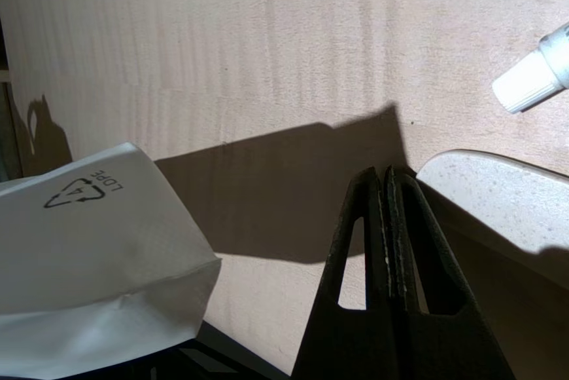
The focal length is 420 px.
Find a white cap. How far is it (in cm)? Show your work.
Location: (528, 82)
Edges: (500, 101), (549, 68)
Size in the image = √((549 − 500)² + (101 − 68)²) = 59 px
Real size ≈ 1.2 cm
Depth = focal length × real size ÷ size in the image = 420 × 1.2 ÷ 59 = 8.5 cm
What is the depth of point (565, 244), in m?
0.098
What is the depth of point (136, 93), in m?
0.208
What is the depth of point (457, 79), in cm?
10.6
